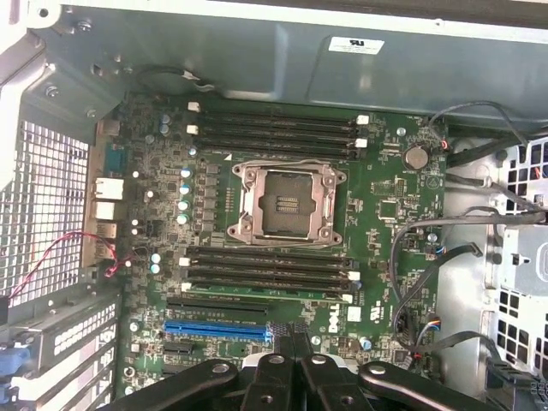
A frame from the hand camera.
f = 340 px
depth from camera for the grey case wall at x=258, y=60
(Unit: centimetres) A rough figure will do. Number only. 23
Which one is less deep in the scene, pixel x=355, y=50 or pixel x=406, y=119? pixel x=355, y=50
How much is the distance from pixel x=108, y=86 to the grey case wall at x=258, y=60? (Unit: centimetres) A rough figure will do. Number only. 11
distance from camera to pixel x=361, y=346? (Unit: centimetres) A rough figure will do. Number only. 31
Out of pixel x=108, y=86 and pixel x=486, y=357, which one is the farther away? pixel x=486, y=357
Pixel x=328, y=391 closer than 10 cm to the lens? yes
